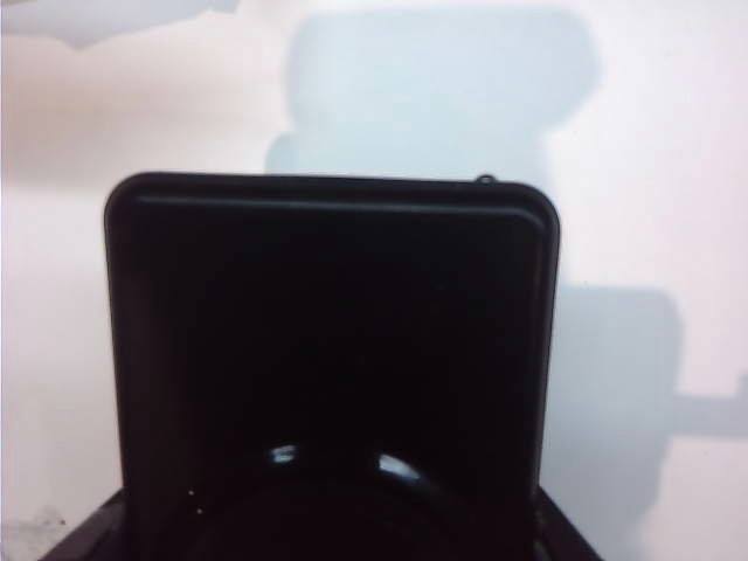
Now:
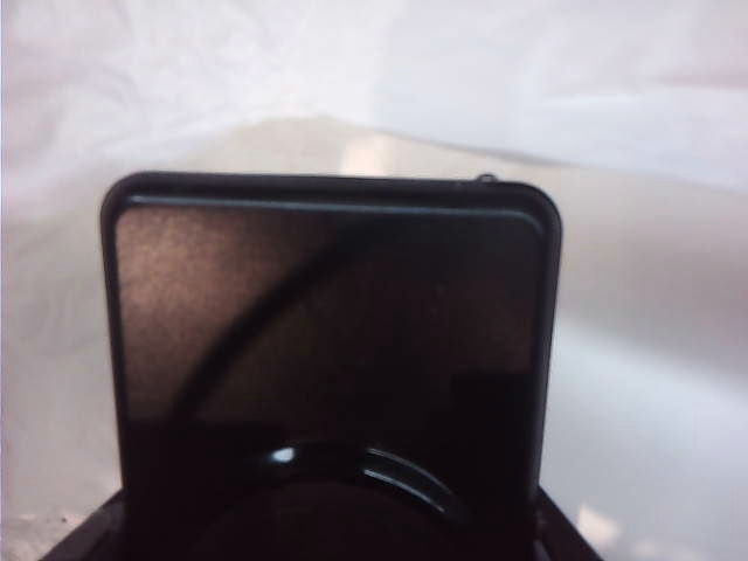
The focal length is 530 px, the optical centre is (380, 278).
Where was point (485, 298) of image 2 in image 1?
moved
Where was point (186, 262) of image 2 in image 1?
moved
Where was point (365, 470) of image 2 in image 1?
moved
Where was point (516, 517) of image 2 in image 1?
on the gripper
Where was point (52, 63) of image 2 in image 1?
out of view
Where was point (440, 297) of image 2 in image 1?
moved
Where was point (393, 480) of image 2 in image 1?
moved
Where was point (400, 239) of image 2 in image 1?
moved
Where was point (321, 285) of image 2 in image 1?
moved
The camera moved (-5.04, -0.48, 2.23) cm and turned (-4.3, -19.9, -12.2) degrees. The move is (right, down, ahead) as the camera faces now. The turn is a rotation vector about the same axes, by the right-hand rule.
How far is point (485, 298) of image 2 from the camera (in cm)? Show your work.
Same point in image 1: it moved, so can't triangulate
Depth: about 7.9 cm
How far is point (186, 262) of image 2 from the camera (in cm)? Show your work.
Same point in image 1: it moved, so can't triangulate
Depth: about 8.0 cm
